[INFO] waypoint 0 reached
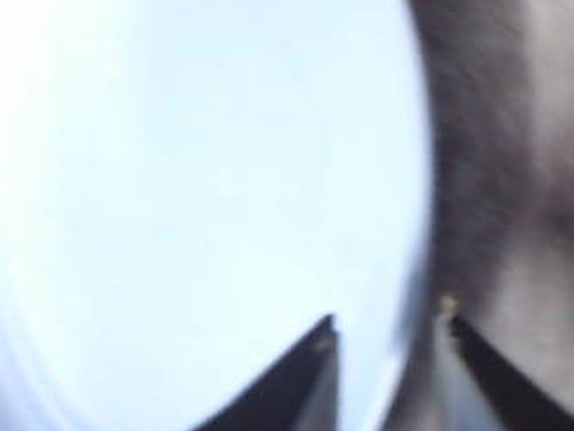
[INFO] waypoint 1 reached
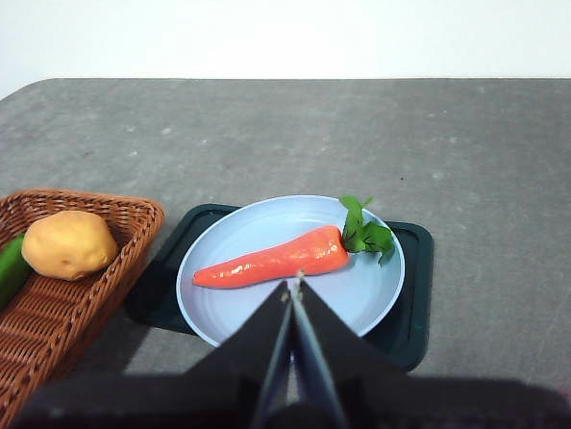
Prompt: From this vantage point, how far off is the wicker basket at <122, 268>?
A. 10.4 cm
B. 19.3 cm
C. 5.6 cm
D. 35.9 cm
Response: D

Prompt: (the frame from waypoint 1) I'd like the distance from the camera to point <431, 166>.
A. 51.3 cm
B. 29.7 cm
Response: A

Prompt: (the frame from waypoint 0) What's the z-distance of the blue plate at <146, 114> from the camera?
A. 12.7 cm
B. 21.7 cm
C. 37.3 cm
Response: B

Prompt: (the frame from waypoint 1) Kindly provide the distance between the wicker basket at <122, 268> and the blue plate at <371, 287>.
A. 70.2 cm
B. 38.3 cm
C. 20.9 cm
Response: C

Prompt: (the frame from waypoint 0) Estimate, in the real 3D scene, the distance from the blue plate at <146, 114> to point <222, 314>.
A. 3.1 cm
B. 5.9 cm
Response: B

